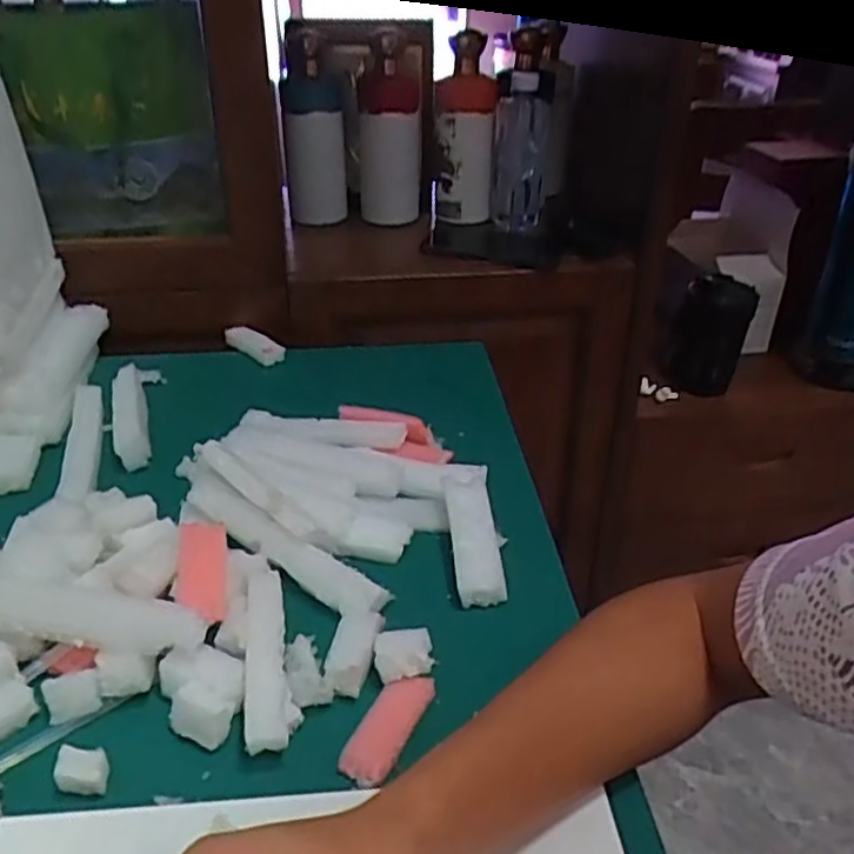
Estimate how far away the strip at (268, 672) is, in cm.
44.7
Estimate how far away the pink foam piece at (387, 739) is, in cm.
43.6
